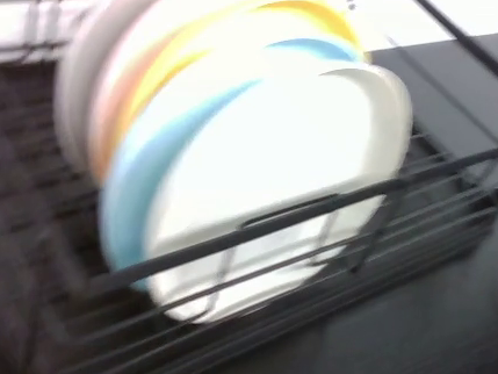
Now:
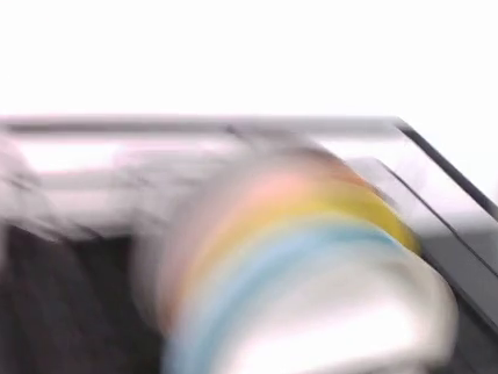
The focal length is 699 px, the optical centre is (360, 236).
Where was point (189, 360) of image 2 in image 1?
[123, 203]
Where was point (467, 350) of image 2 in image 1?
[414, 173]
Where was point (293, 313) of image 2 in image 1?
[237, 142]
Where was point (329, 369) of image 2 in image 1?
[281, 203]
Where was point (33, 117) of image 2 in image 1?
out of view
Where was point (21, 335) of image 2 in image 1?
out of view
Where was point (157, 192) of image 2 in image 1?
[51, 11]
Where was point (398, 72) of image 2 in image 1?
out of view
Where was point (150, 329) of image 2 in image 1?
[68, 172]
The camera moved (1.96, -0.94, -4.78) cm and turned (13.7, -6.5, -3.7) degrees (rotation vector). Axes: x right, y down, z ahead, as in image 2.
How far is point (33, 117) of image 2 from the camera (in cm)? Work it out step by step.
Same point in image 1: out of view, so can't triangulate
Depth by eye ≈ 55.3 cm
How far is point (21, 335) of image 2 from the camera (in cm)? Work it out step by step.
Same point in image 1: out of view, so can't triangulate
Depth by eye ≈ 54.7 cm
